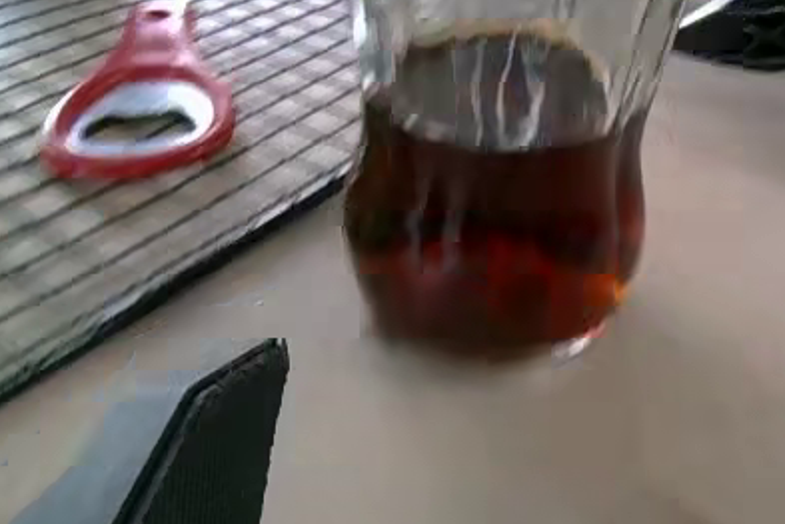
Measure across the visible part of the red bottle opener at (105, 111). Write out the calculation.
Physical span: about 4.6 cm
Edge pixels: (42, 140), (204, 66)
Span in pixels = sqrt((204 - 42)^2 + (140 - 66)^2) = 178 px
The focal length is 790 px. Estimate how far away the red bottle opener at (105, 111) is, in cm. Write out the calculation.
Distance = focal length * physical span / span in pixels = 790 * 4.6 / 178 = 20.4 cm
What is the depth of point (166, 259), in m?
0.157
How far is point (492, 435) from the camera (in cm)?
13.1
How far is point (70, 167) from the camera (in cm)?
17.7
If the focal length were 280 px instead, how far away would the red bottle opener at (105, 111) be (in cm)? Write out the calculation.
Distance = focal length * physical span / span in pixels = 280 * 4.6 / 178 = 7.2 cm
